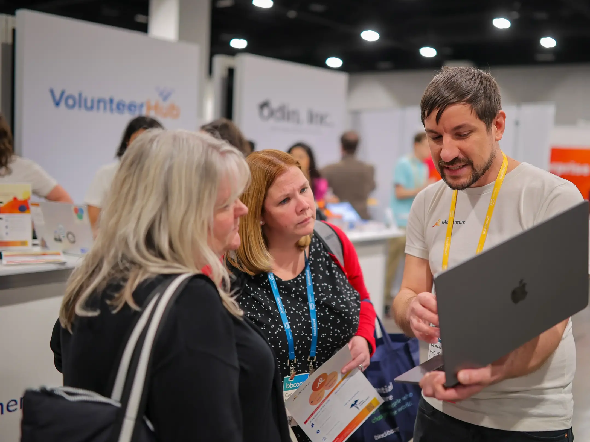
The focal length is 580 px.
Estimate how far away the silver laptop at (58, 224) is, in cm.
310.5
